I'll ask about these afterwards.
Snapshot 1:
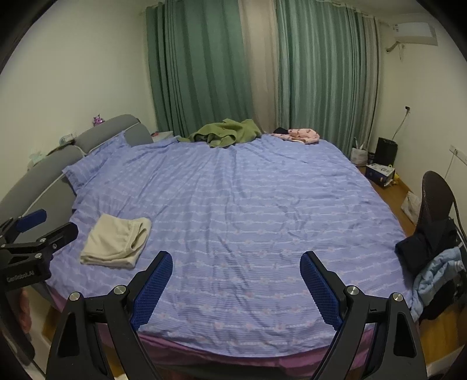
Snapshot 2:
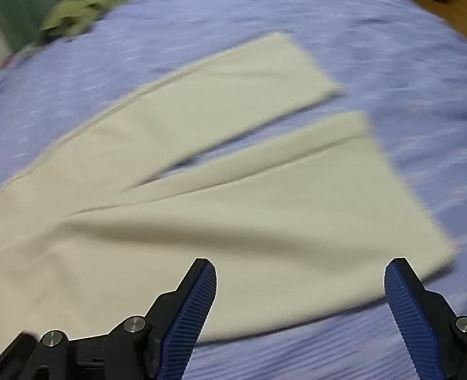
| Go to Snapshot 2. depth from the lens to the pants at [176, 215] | 0.38 m |
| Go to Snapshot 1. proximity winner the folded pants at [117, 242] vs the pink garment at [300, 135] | The folded pants |
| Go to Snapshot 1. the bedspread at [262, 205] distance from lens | 0.78 m |
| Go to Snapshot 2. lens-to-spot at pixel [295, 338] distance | 0.27 m |
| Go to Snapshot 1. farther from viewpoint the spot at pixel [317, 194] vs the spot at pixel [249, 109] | The spot at pixel [249, 109] |
